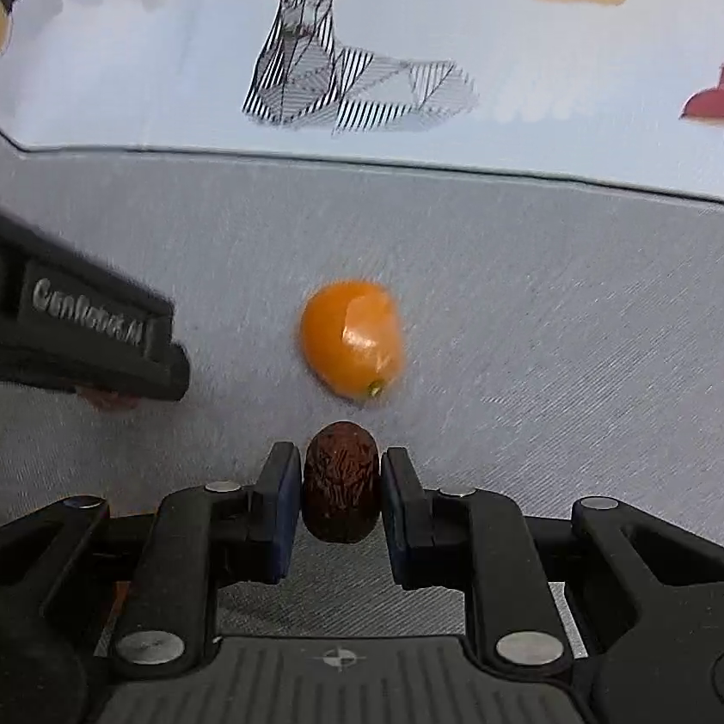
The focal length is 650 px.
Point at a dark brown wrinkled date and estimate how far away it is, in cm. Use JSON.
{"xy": [340, 492], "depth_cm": 13.5}
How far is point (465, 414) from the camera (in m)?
0.212
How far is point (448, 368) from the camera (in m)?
0.225
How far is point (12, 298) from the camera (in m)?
0.087
